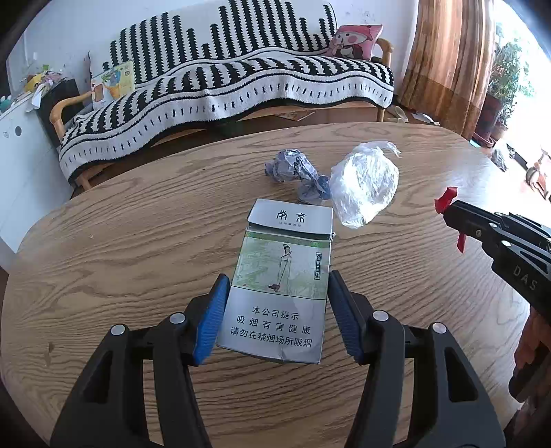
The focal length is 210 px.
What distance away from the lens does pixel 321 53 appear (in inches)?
39.35

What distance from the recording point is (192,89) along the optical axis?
60.8cm

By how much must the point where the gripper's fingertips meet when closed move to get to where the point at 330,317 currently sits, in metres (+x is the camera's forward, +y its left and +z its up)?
(0.015, -0.041, -0.036)

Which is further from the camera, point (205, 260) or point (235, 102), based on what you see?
point (235, 102)

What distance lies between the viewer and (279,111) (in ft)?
2.55

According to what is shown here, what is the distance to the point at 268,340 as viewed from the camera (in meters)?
0.09

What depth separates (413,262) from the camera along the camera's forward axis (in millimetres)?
168

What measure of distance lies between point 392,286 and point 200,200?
21.5cm

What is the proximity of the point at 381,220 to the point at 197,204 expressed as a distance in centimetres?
19.8

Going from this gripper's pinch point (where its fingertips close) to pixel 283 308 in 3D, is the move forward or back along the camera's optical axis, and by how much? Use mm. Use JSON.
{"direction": "back", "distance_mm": 33}

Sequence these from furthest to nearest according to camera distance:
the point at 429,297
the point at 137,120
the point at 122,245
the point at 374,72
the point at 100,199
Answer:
1. the point at 374,72
2. the point at 137,120
3. the point at 100,199
4. the point at 122,245
5. the point at 429,297

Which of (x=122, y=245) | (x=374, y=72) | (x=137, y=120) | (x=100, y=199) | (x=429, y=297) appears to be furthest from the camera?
(x=374, y=72)

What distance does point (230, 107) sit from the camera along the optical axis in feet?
2.26

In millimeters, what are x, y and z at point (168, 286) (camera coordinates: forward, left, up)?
(164, 95, -55)

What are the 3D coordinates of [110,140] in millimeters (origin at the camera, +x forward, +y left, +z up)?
(583, 642, 318)

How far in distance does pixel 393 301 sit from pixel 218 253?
0.16m

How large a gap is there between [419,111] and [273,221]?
7.687 ft

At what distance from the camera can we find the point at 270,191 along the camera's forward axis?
0.23m

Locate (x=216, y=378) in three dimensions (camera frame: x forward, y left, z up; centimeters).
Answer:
(11.7, 4.3, -11.1)

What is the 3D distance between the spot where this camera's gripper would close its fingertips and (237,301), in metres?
0.04

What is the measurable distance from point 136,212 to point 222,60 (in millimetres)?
1117

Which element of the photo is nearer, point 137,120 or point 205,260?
point 205,260

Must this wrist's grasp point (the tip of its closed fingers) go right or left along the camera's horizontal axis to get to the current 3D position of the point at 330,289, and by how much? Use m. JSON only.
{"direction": "right", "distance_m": 0.028}

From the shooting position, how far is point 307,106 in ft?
2.57

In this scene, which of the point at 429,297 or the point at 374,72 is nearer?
the point at 429,297

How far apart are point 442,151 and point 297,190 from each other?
0.33 m

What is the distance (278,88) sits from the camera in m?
0.69
